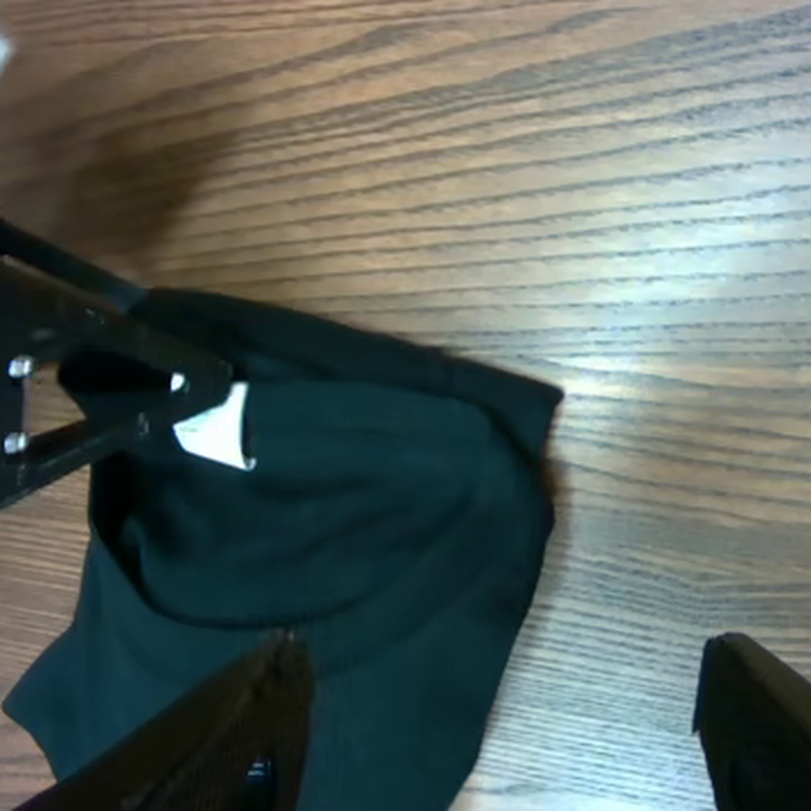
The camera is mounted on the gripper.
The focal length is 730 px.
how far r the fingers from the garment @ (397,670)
I estimate 20.5 cm.
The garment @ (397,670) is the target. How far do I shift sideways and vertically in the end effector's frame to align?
The gripper should go 4.2 cm left and 14.1 cm down.
